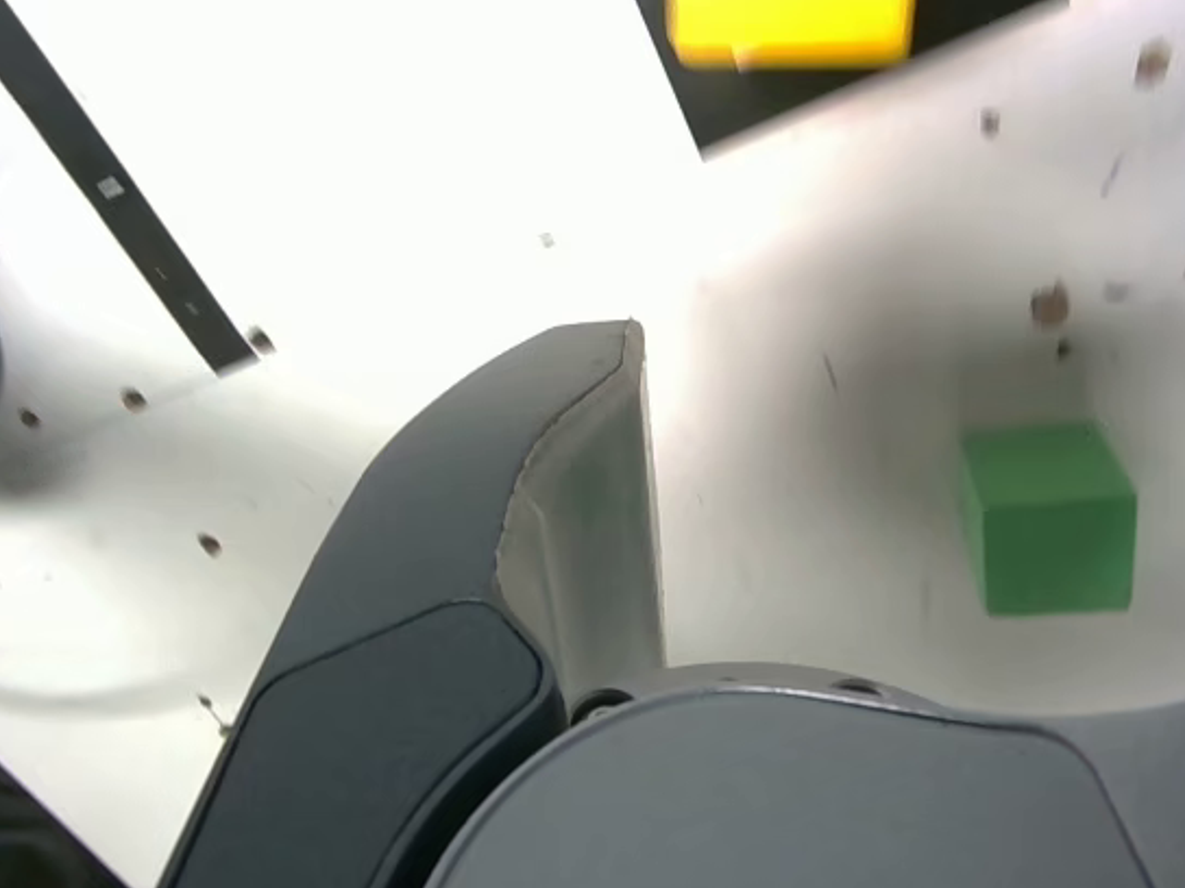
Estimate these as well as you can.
Determine the length of the green cube.
A: 12 mm B: 123 mm C: 56 mm D: 26 mm
C

I'd like to know the width of the green cube.
A: 39 mm B: 20 mm
A

Which is at a greater distance from the camera, the strip or the green cube?
A: the strip B: the green cube
A

